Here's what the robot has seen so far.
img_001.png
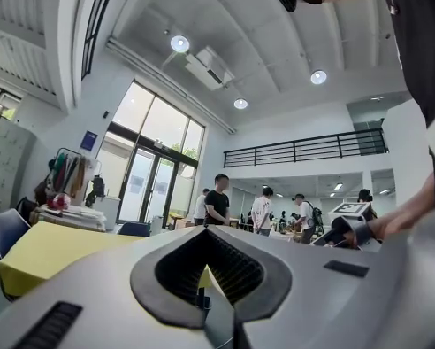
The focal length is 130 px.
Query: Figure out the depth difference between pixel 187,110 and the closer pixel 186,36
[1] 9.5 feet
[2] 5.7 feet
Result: [2]
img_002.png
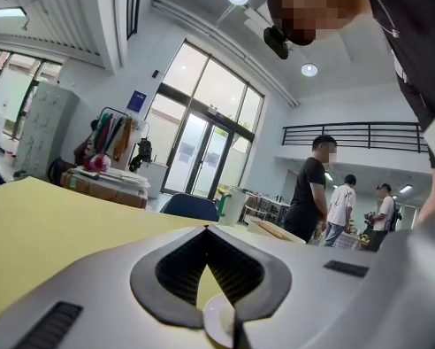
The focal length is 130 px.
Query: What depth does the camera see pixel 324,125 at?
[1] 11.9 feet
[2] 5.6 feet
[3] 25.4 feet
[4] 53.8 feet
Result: [1]
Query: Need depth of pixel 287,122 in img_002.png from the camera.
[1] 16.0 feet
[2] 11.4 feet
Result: [1]
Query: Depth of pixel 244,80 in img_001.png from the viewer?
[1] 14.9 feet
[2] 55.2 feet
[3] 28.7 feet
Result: [1]
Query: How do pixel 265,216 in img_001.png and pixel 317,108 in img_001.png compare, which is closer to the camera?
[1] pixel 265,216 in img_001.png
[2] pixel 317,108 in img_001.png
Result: [1]
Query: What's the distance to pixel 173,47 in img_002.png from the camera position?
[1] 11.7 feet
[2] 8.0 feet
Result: [2]
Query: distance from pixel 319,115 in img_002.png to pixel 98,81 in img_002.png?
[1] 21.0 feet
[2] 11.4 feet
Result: [1]
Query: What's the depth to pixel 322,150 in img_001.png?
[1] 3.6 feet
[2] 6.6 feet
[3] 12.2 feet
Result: [3]
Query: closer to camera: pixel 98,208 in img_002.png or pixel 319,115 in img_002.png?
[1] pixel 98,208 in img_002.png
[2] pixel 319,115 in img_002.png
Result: [1]
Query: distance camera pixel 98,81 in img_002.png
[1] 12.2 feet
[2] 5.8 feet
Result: [2]
